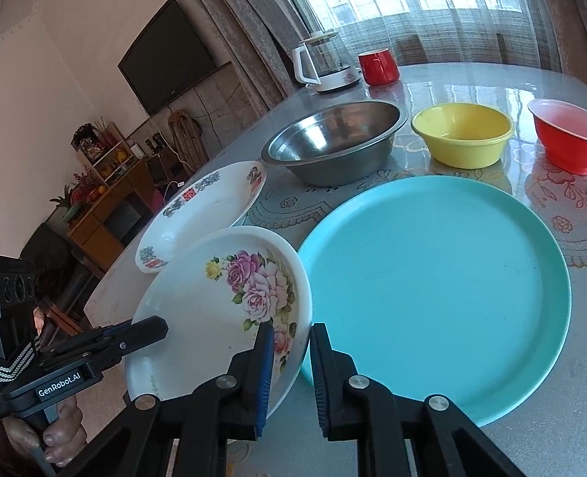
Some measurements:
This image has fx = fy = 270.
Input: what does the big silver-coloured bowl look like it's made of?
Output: It looks like metal, probably stainless steel.
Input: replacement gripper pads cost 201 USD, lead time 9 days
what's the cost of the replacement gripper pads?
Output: The replacement gripper pads cost 201 USD.
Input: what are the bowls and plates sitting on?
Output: a table with a patterned covering
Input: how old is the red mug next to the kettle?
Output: can't tell from a photo
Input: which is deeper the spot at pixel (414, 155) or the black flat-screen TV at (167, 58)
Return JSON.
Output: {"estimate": "black flat-screen TV at (167, 58)"}
